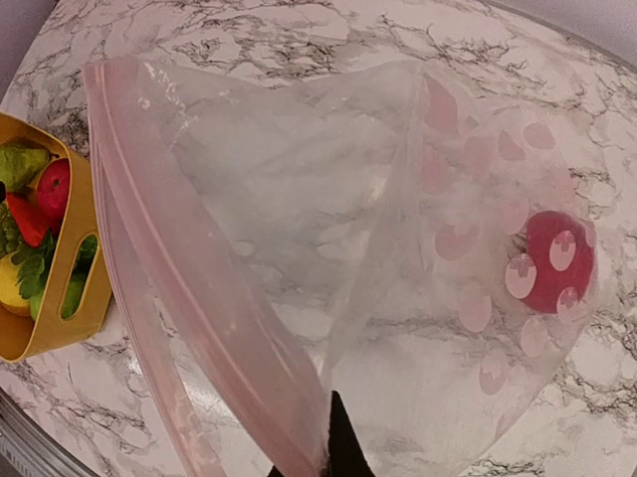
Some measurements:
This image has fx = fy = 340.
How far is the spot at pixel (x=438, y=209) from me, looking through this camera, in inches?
It's 11.5 in away.
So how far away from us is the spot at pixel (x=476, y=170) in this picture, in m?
The spot at pixel (x=476, y=170) sits about 0.290 m away.
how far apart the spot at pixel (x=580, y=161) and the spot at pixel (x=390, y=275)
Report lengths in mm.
That's roughly 239 mm.
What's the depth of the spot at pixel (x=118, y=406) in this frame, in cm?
Estimated at 30.8 cm.
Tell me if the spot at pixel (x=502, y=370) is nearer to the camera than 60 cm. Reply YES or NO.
YES
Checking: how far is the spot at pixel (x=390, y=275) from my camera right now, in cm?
Its depth is about 29.0 cm.
